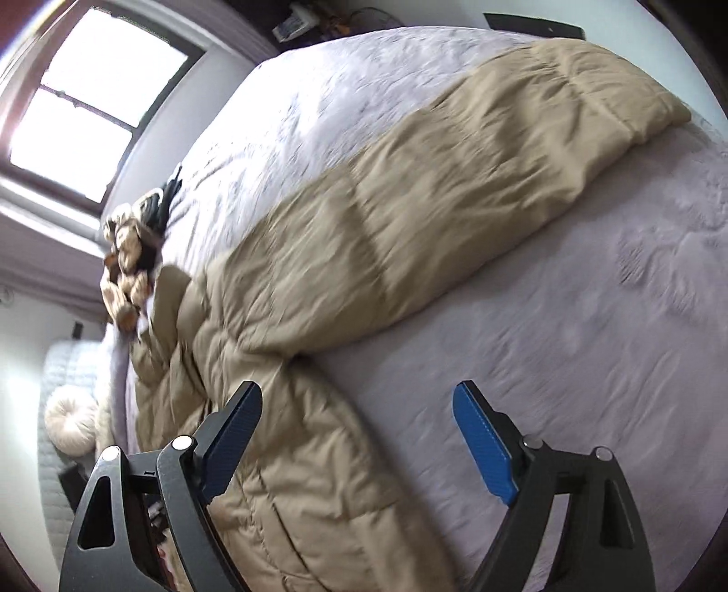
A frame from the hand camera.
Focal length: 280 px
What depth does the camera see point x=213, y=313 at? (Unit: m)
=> Roughly 0.277 m.
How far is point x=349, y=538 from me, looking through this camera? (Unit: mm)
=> About 120 mm from the camera.
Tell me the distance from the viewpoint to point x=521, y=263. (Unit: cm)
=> Estimated at 12.7 cm.
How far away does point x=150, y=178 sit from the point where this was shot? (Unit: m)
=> It's roughly 1.291 m from the lens.
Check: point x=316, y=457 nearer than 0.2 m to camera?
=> yes
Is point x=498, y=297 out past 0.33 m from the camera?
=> no
